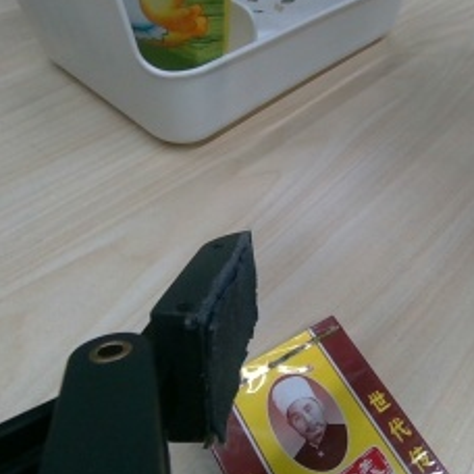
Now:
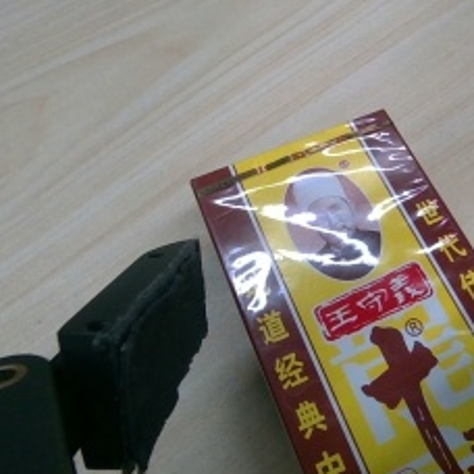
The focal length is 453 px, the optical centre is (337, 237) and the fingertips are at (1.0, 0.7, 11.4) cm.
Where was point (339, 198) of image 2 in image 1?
[310, 398]
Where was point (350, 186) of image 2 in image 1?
[316, 386]
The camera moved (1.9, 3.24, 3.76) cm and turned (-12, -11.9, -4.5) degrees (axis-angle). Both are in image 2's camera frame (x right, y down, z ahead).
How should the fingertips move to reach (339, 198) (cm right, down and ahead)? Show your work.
Same point in image 1: (310, 398)
Lens distortion: small
Corrected for the turn = (310, 398) rotated by (12, 11.9, 4.5) degrees = (395, 299)
Parallax in y = 299 − 198 = 101 px
Pixels from centre = 299 − 237 = 62 px
Depth = (focal length × move down − pixels from centre × move ahead) ÷ parallax = (453 × 3.24 − 62 × 3.76) ÷ 101 = (1467.72 − 233.12) ÷ 101 = 1234.6 ÷ 101 = 12.2 cm
Right of the camera = (x − centre x) × depth ÷ focal length = (339 − 337) × 12.2 ÷ 453 = 0.1 cm
Down from the camera = (y − centre y) × depth ÷ focal length = (198 − 237) × 12.2 ÷ 453 = -1.1 cm
From the fingertips = (right, down, depth) − fingertips = (0.1, -1.1, 12.2) − (1.0, 0.7, 11.4) = (-0.9, -1.8, 0.8) cm
Would closing now pinch that exact spot? maybe
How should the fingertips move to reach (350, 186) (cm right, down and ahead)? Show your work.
Same point in image 1: (316, 386)
Lens distortion: small
Corrected for the turn = (316, 386) rotated by (12, 11.9, 4.5) degrees = (402, 289)
Parallax in y = 289 − 186 = 103 px
Pixels from centre = 289 − 237 = 52 px
Depth = (focal length × move down − pixels from centre × move ahead) ÷ parallax = (453 × 3.24 − 52 × 3.76) ÷ 103 = (1467.72 − 195.52) ÷ 103 = 1272.2 ÷ 103 = 12.4 cm
Right of the camera = (x − centre x) × depth ÷ focal length = (350 − 337) × 12.4 ÷ 453 = 0.4 cm
Down from the camera = (y − centre y) × depth ÷ focal length = (186 − 237) × 12.4 ÷ 453 = -1.4 cm
From the fingertips = (right, down, depth) − fingertips = (0.4, -1.4, 12.4) − (1.0, 0.7, 11.4) = (-0.6, -2.1, 1.0) cm
Would closing now pinch that exact spot? no
